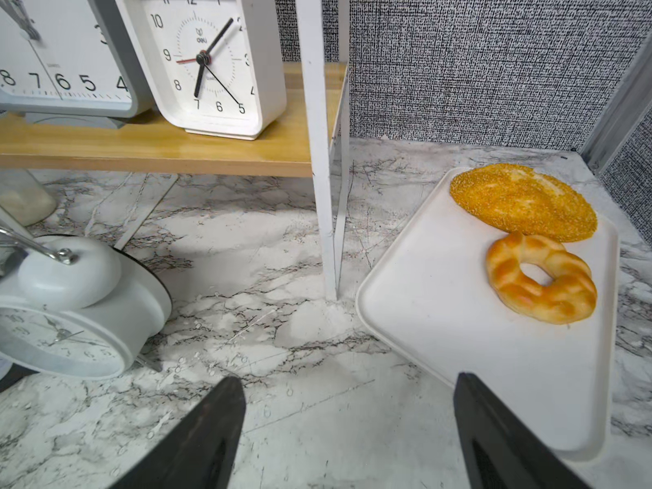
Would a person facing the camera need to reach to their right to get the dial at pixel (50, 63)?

Yes.

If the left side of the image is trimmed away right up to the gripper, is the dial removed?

Yes.

